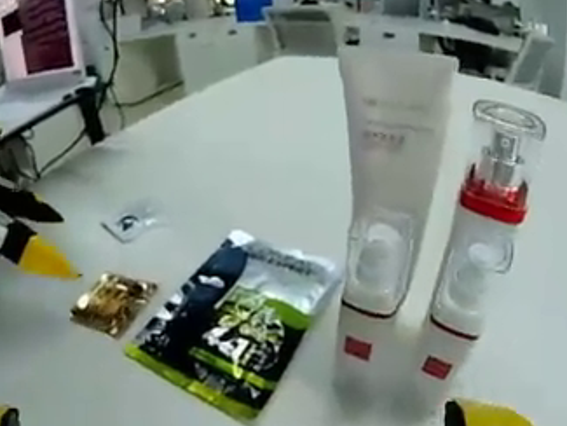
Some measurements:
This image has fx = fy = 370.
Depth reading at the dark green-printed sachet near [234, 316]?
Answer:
around 27.1 cm
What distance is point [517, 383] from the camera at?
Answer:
around 20.5 cm
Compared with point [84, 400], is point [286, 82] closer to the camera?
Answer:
no
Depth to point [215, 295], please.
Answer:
around 29.2 cm
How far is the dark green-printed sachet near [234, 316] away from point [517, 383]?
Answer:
around 22.2 cm
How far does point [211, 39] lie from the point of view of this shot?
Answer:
around 260.8 cm
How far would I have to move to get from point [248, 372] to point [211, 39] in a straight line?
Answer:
around 283.4 cm
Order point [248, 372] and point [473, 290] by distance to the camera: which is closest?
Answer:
point [473, 290]
